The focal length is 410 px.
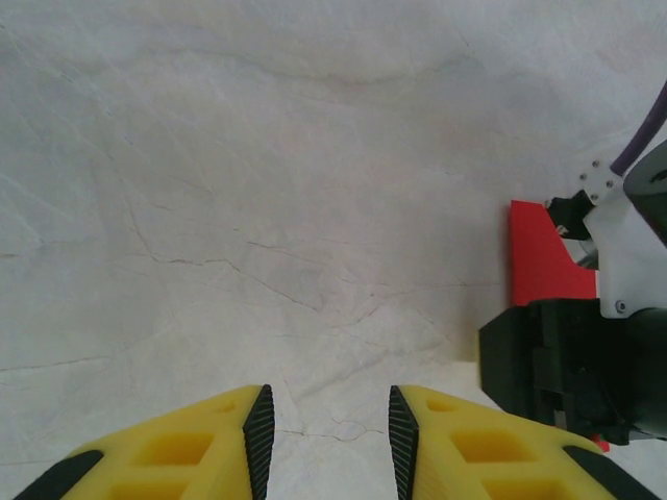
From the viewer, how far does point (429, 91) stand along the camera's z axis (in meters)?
0.30

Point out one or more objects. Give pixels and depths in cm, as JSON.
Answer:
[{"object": "paper", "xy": [537, 260], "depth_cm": 30.9}]

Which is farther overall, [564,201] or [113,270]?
[564,201]

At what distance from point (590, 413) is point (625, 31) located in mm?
445

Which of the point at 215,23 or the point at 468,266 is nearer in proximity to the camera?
the point at 215,23

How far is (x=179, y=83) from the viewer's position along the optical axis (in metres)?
0.22

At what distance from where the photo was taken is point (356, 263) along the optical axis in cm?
25.2

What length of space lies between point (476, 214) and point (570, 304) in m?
0.12

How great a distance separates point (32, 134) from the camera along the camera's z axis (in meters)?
0.19

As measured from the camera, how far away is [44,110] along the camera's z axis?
19.0cm

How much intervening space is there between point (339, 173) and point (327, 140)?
0.02 metres

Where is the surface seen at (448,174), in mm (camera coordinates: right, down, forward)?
(87, -56, 295)

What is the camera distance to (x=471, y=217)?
0.30 meters

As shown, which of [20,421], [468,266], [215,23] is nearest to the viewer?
[20,421]

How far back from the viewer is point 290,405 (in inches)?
8.74

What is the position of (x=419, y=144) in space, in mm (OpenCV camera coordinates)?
(64, -75, 287)

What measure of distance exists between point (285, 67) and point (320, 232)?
0.341 feet

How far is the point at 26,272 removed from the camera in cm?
17.9
